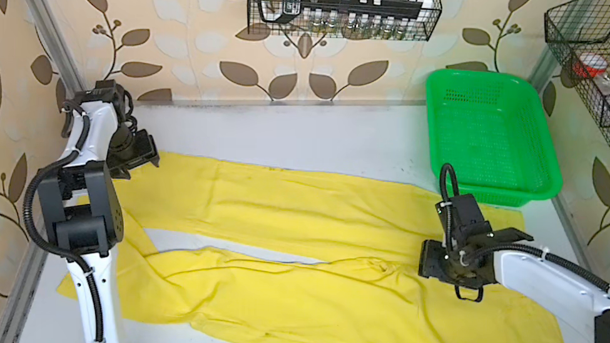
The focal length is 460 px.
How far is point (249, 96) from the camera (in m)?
1.248
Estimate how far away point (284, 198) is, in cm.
103.9
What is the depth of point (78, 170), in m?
0.647
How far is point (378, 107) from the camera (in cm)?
122.0
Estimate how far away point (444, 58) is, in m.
1.155
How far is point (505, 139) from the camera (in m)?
1.150
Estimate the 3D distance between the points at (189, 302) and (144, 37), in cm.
62.3
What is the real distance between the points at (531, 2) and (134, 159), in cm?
93.6
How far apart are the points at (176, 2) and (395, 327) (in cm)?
81.3
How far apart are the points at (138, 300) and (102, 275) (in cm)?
27.4
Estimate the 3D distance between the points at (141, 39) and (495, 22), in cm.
84.2
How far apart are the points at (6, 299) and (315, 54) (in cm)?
87.1
